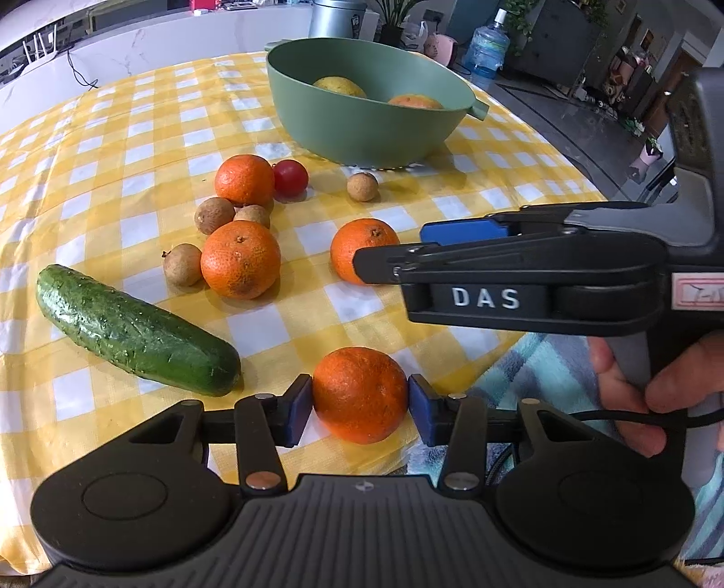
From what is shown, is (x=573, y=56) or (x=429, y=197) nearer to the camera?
(x=429, y=197)

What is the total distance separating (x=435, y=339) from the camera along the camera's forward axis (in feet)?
0.678

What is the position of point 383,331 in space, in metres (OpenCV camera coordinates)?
(0.012, 0.017, 0.202)

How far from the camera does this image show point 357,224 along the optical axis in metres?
0.199

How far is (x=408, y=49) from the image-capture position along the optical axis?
1.661 meters

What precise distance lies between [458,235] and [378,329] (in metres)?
0.073

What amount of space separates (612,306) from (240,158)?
223 millimetres

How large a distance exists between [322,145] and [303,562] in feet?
0.890

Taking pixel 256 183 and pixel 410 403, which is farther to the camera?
pixel 256 183

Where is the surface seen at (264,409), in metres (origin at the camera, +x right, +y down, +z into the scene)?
(-0.032, 0.034, 0.101)

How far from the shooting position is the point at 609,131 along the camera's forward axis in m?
2.384

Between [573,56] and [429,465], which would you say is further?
[573,56]

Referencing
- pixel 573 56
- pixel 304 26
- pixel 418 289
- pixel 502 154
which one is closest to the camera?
pixel 418 289

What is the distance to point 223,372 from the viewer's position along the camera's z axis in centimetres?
14.4

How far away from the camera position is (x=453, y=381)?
194 millimetres

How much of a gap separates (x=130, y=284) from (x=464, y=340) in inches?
8.67

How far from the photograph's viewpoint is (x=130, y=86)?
32.1cm

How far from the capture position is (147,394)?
148 millimetres

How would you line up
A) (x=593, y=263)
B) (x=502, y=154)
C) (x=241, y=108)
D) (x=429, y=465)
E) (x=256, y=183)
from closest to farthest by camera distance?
(x=593, y=263) → (x=429, y=465) → (x=256, y=183) → (x=241, y=108) → (x=502, y=154)

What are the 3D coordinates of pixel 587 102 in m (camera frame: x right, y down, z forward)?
(2.622, -2.335, 2.776)

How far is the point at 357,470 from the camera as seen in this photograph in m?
0.156

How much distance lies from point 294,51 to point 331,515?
36.9cm

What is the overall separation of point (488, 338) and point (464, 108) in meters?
0.181
